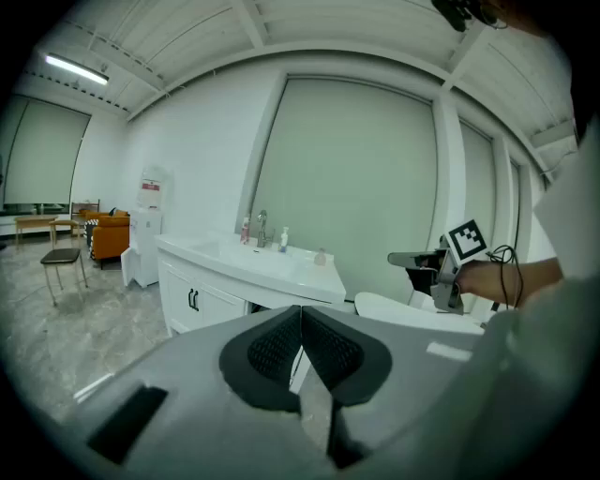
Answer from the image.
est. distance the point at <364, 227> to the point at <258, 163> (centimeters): 104.9
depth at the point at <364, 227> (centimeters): 106.1
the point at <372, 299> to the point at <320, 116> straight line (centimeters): 157.4
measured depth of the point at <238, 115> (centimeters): 100.4
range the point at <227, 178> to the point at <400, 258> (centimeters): 125.5
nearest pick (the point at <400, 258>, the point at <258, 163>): point at <400, 258>
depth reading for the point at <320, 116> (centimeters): 107.0
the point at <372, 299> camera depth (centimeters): 80.6
